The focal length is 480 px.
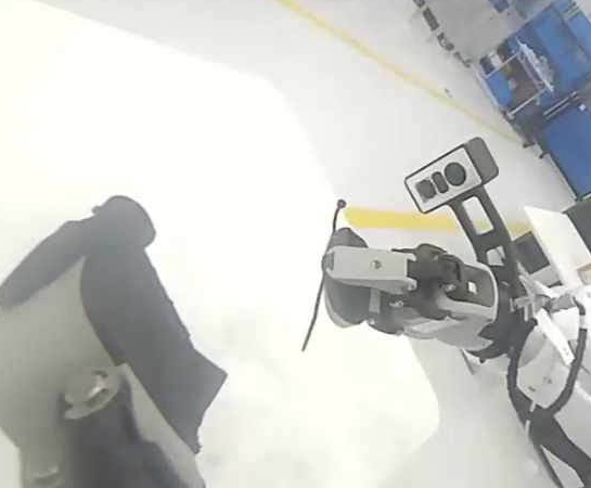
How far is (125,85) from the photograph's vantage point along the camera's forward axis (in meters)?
0.57

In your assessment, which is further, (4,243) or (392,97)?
(392,97)

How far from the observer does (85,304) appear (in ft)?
0.30

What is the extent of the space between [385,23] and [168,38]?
2663mm

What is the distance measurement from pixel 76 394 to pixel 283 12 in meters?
2.91

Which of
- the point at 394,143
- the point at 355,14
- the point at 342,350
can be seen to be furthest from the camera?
the point at 355,14

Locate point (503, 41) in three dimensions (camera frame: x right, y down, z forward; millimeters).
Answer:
(2361, -2289, 5006)

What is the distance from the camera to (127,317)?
0.10 meters

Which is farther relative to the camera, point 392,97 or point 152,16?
point 392,97

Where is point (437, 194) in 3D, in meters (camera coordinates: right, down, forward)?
(0.111, -0.038, 0.353)

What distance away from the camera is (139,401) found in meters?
0.09

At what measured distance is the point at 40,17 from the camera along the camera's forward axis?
54.0cm

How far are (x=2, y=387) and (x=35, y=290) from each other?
1.6 centimetres

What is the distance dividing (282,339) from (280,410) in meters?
0.07

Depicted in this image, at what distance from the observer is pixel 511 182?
4.00 m

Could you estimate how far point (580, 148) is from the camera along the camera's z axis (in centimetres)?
497.0

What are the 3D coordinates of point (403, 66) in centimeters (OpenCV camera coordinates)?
(89.3, -142.2, 372.7)

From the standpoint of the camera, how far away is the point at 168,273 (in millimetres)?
482

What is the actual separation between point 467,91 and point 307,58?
9.465ft

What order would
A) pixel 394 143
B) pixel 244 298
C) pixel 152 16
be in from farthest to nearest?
pixel 394 143, pixel 152 16, pixel 244 298

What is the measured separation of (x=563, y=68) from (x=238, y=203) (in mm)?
5508

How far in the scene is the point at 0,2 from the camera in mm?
517

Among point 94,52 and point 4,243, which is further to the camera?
point 94,52
